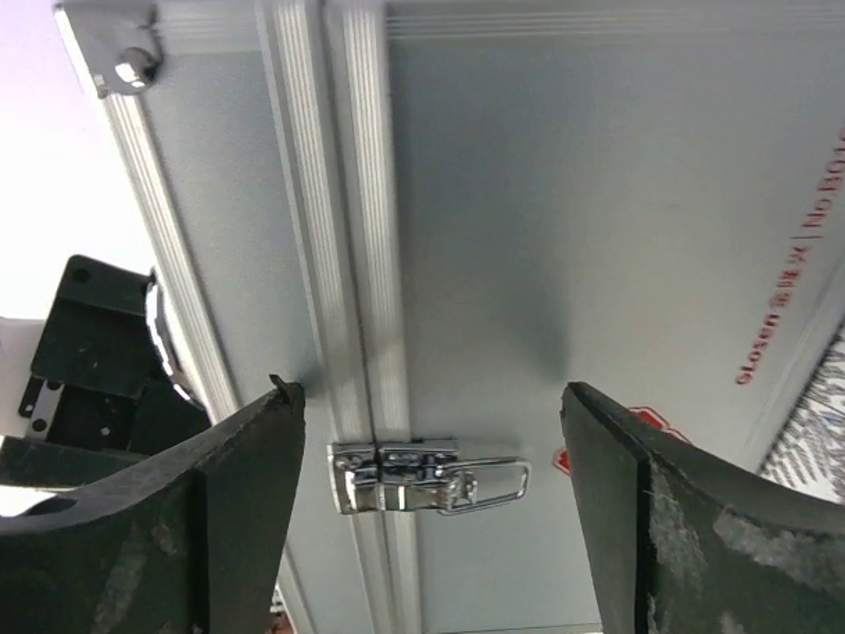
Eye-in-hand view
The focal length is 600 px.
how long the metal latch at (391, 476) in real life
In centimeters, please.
5.9cm
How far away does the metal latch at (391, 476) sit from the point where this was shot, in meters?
0.171m
